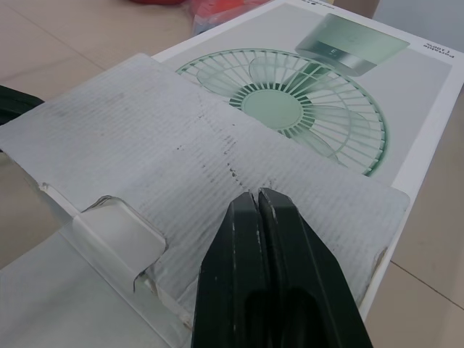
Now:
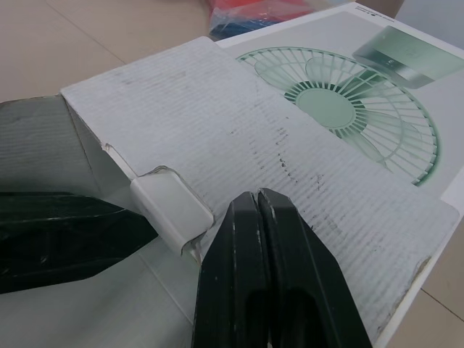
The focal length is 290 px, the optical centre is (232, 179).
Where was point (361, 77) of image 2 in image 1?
[305, 71]
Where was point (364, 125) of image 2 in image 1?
[312, 121]
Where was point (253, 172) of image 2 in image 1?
[203, 188]
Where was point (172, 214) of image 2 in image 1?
[119, 248]
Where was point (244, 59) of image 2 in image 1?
[185, 70]
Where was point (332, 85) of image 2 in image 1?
[277, 84]
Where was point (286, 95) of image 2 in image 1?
[230, 101]
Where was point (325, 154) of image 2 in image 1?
[276, 157]
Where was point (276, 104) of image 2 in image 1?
[222, 112]
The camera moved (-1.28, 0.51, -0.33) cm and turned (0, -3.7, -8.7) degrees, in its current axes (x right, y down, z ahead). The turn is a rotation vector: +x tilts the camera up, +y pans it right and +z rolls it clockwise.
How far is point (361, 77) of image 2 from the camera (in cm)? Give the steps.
In image 1: (305, 71)
Lens distortion: small
Without the rotation = (305, 71) rotated by (0, 3.7, 8.7) degrees = (341, 83)
Shift in x = 341 - 361 = -20 px
Pixels from centre = 341 - 232 = 109 px
Depth = (focal length * move right - pixels from centre * move ahead) / shift = (290 * (-1.28) - 109 * (-0.33)) / (-20) = (-371.2 - (-35.97)) / (-20) = -335.23 / (-20) = 16.8 cm
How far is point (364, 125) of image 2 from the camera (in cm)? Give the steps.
In image 1: (312, 121)
Lens distortion: small
Without the rotation = (312, 121) rotated by (0, 3.7, 8.7) degrees = (341, 134)
Shift in x = 341 - 364 = -23 px
Pixels from centre = 341 - 232 = 109 px
Depth = (focal length * move right - pixels from centre * move ahead) / shift = (290 * (-1.28) - 109 * (-0.33)) / (-23) = (-371.2 - (-35.97)) / (-23) = -335.23 / (-23) = 14.6 cm
